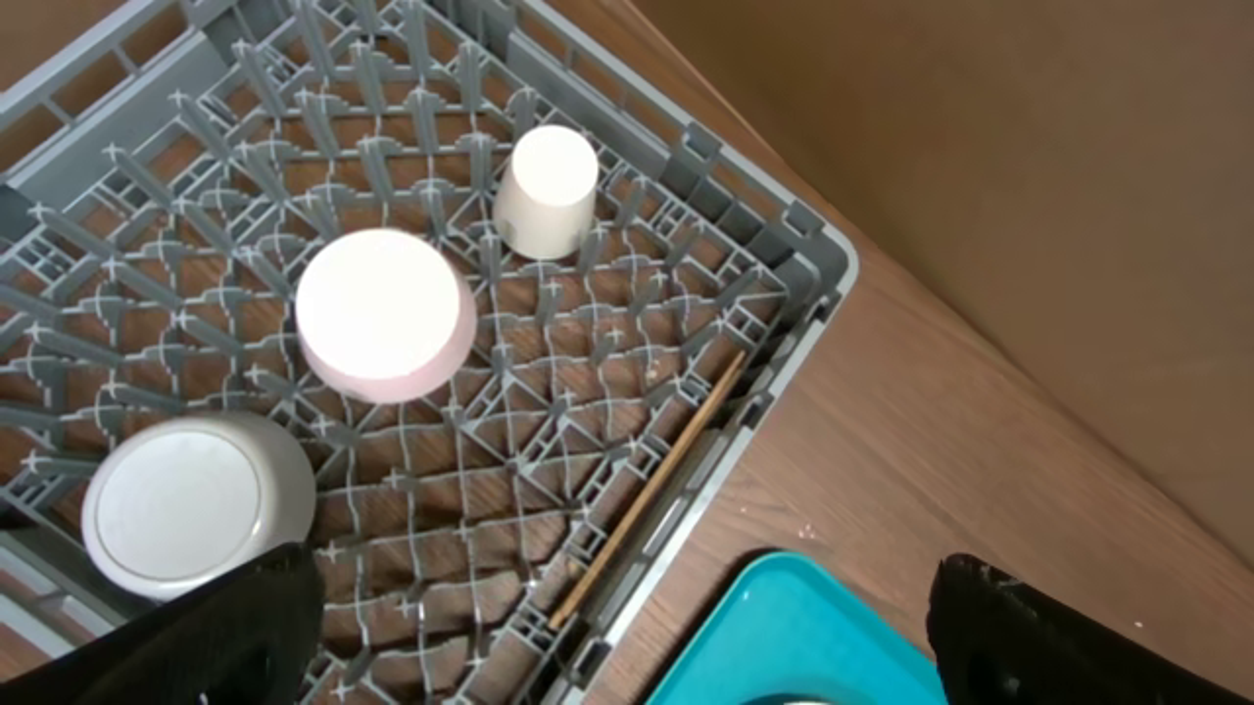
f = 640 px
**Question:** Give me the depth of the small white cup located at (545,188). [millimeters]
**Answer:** 418 mm, roughly.

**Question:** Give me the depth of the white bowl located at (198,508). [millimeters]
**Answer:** 350 mm, roughly.

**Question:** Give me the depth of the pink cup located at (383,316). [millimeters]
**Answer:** 398 mm, roughly.

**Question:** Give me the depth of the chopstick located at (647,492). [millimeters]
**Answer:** 479 mm, roughly.

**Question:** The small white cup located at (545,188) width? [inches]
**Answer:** I'd put it at 2.5 in.

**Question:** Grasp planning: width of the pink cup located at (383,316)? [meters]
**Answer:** 0.112 m

